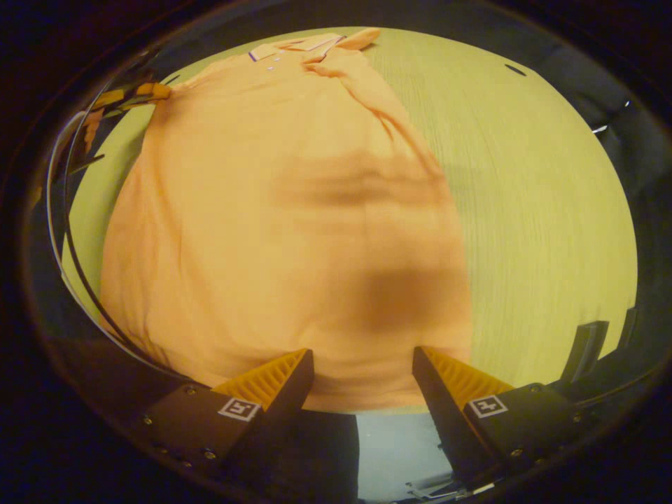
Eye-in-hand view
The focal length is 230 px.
Distance, the spot at pixel <439, 147> to the shirt located at <276, 210>, in metres? Roughly is fine. Answer: approx 0.13m
Depth to the spot at pixel <295, 152>, please. In metres, please. Roughly is fine. Answer: Approximately 0.15m.
the depth at the shirt located at <276, 210>, in metres? Roughly is fine. Answer: Close to 0.14m.
